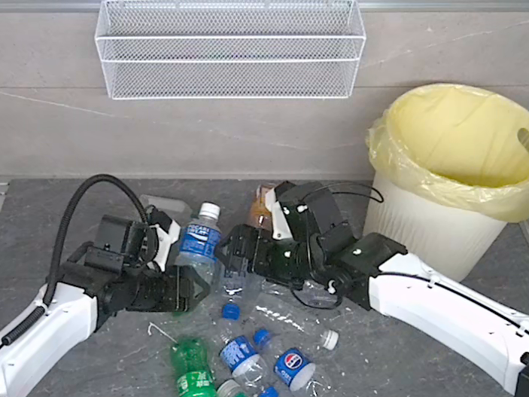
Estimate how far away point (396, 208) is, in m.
0.935
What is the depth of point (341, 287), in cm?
62.6
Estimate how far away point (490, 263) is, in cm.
108.8
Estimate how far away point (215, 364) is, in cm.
94.8
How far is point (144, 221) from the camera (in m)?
0.723
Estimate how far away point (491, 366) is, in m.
0.513
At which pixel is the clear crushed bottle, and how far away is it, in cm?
(293, 322), 94.7 cm
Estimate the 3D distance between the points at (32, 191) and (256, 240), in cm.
66.5
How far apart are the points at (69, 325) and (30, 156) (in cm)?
75.7
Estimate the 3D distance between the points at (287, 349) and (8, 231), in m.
0.634
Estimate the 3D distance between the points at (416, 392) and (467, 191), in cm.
35.4
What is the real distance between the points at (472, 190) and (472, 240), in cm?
13.6
